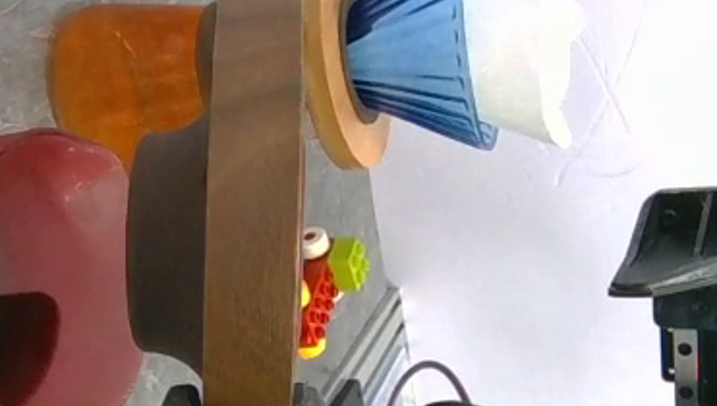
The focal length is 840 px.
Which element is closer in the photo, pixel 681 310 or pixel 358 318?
pixel 681 310

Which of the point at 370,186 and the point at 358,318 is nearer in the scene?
the point at 358,318

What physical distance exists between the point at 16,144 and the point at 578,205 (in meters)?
0.775

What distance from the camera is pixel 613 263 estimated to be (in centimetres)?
90.1

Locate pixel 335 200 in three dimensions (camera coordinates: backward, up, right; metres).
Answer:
(-0.786, 0.001, -0.024)

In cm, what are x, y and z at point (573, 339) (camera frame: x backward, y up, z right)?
(-93.5, -15.1, 23.1)

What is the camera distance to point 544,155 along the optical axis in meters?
0.886

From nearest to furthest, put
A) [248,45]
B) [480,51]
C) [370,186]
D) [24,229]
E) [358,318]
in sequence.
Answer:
[248,45] < [24,229] < [480,51] < [358,318] < [370,186]

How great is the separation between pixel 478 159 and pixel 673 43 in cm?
20.8

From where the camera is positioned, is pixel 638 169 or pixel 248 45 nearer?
pixel 248 45

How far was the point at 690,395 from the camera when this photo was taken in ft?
1.267

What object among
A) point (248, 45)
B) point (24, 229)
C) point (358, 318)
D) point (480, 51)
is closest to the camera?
point (248, 45)

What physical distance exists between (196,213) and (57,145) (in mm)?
86

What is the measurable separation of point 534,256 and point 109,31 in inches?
24.59

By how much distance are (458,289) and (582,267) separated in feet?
0.434

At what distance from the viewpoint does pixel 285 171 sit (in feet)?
0.356

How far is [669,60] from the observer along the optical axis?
0.837 meters

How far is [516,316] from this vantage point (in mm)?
943

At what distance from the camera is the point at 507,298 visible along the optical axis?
94.0cm

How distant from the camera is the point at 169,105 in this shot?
1.248 feet

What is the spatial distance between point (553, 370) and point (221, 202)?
2.940 ft

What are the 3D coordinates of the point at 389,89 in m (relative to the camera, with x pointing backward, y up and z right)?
(-0.365, 0.047, 0.012)

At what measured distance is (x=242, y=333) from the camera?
10.7 cm
